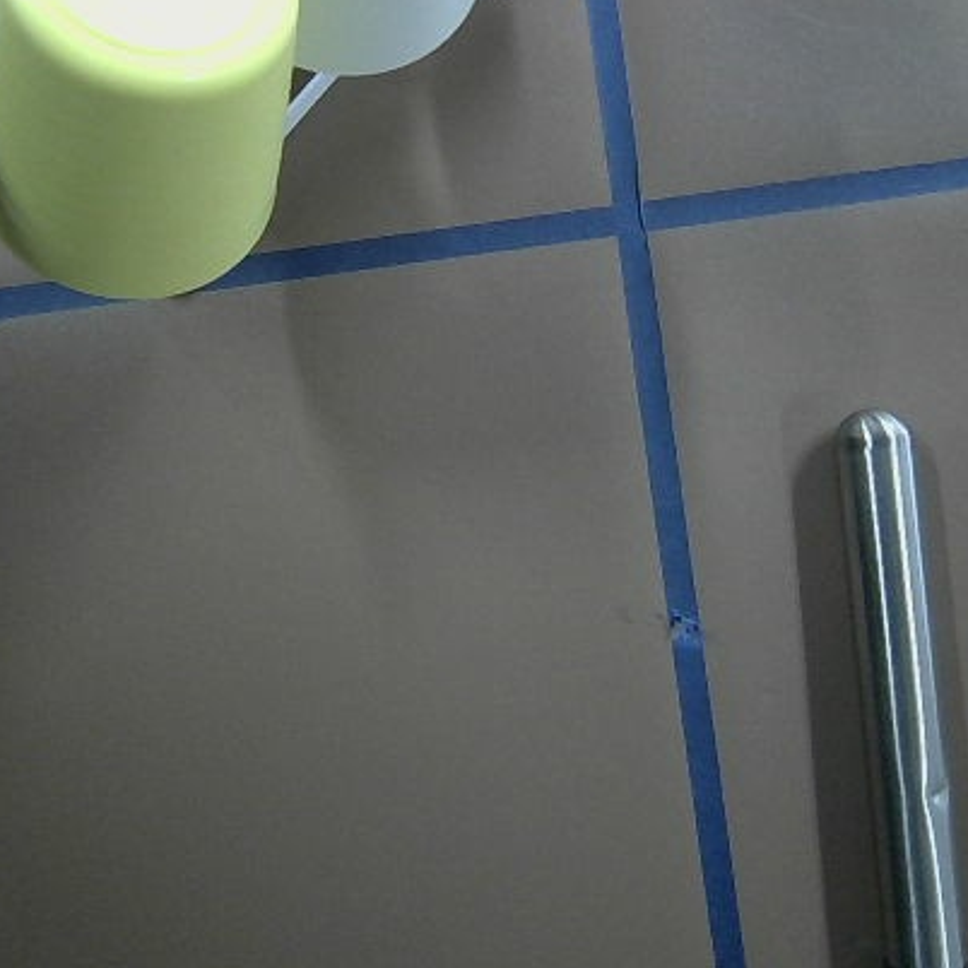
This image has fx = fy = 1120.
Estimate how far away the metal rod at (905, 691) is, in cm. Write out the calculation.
Real size ≈ 1.9 cm
Edge pixels: (872, 695), (934, 688)
Apparent size = sqrt((934 - 872)^2 + (695 - 688)^2) = 62 px
Distance = focal length * real size / apparent size = 1120 * 1.9 / 62 = 34.3 cm
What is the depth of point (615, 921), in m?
0.36
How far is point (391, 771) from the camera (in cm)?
36.0
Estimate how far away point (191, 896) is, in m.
0.36
